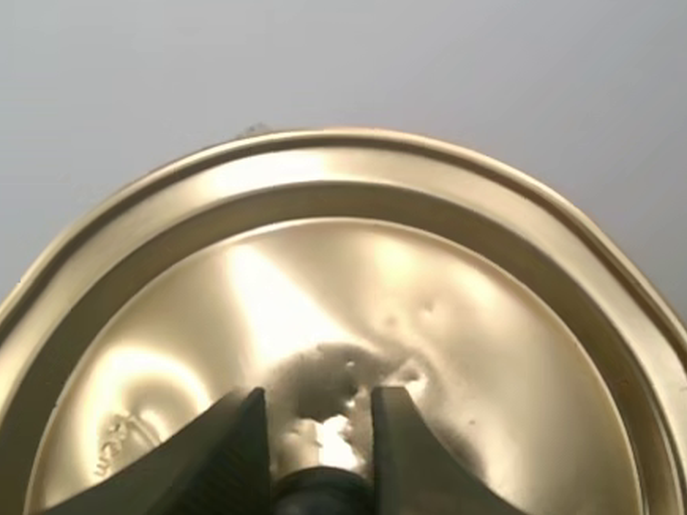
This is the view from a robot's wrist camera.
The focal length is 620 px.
is point (433,124) behind point (228,340) depth-wise
Yes or no?
yes

is point (580,71) behind point (79,283) depth-wise
Yes or no?
yes

is point (615,46) behind point (100,221) depth-wise
Yes or no?
yes

How far back from the lens is point (13,357)? Answer in a sentence.
Along the camera's viewing axis, point (13,357) is 13.8 centimeters out.

Kindly provide the distance between point (615,46) and point (13,357). Answer in a sentence.
The distance of point (615,46) from point (13,357) is about 47.6 centimeters.

